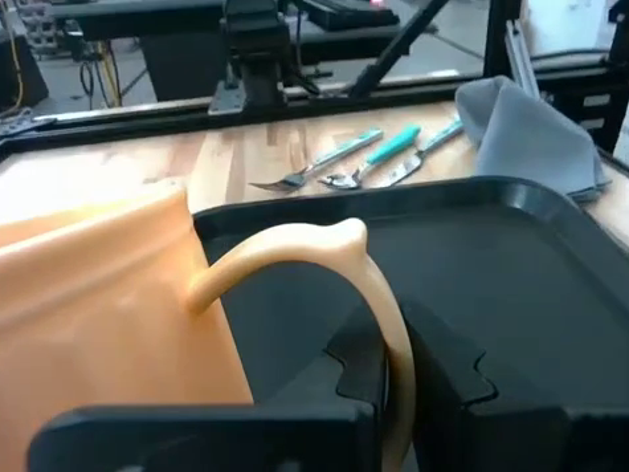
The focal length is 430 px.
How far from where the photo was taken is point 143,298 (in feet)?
0.299

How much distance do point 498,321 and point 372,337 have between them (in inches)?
9.50

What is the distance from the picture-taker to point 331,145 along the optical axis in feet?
1.841

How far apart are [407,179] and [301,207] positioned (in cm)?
13.8

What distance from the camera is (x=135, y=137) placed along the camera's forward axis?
651 mm

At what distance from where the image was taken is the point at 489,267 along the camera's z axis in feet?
1.101

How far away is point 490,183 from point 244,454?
400 mm

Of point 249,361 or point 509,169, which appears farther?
point 509,169

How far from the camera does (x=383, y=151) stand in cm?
50.4

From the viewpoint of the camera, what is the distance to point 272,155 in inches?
21.66

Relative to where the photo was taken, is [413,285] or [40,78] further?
[40,78]

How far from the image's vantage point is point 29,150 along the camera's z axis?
2.128 feet

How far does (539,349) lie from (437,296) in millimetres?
79

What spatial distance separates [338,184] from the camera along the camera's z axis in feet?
1.510

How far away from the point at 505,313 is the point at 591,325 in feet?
0.182

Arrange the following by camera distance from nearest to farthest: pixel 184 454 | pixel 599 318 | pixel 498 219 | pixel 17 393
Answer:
pixel 184 454 < pixel 17 393 < pixel 599 318 < pixel 498 219

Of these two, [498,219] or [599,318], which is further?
[498,219]

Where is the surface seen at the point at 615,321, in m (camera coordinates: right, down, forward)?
(0.203, 0.058, 0.271)

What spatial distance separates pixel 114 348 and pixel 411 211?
346 millimetres

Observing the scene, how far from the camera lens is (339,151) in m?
0.526

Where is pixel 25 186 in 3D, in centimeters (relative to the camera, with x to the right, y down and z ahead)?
(-34.9, -6.0, 54.9)

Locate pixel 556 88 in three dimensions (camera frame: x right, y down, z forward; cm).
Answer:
(36.1, -22.1, 60.8)

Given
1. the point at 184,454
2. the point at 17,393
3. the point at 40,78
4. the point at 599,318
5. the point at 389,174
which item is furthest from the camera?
the point at 40,78
